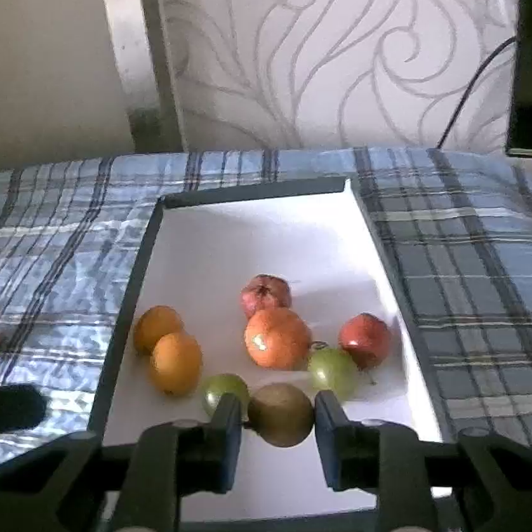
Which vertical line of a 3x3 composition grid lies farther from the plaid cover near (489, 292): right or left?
left
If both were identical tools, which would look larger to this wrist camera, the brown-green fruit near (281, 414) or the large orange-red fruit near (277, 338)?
the brown-green fruit
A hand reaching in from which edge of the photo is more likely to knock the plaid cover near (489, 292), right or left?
right
